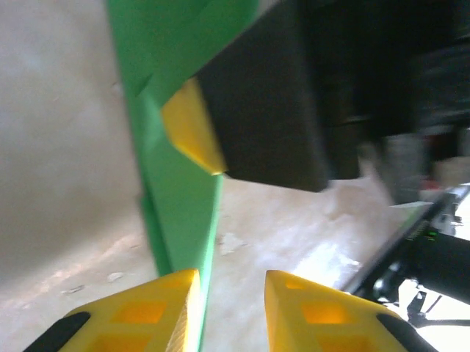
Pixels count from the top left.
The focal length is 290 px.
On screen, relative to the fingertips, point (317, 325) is lower.
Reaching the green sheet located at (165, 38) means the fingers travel 3.0 cm to the left, 7.2 cm up and 7.1 cm forward.
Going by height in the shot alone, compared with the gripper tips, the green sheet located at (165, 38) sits higher.
